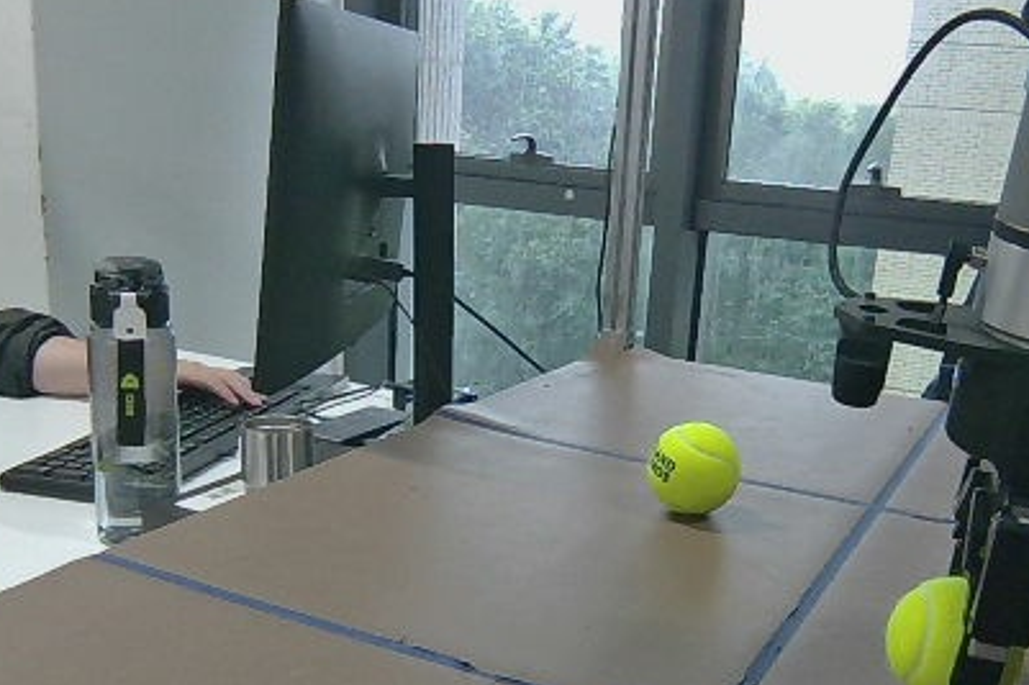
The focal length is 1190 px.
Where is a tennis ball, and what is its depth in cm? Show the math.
Position in the image: (694, 473)
Opposite edges: (662, 500), (727, 434)
Apparent size = sqrt((727 - 662)^2 + (500 - 434)^2) = 93 px
True size: about 6.7 cm
Distance from the camera = focal length * true size / apparent size = 1190 * 6.7 / 93 = 85.7 cm
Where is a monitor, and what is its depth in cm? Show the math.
Position in the image: (347, 65)
Opposite edges: (326, 362), (350, 14)
Apparent size = sqrt((350 - 326)^2 + (362 - 14)^2) = 349 px
True size: about 31.6 cm
Distance from the camera = focal length * true size / apparent size = 1190 * 31.6 / 349 = 107.7 cm
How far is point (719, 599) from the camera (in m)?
0.736
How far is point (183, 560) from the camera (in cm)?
73.3
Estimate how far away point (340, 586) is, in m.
0.717
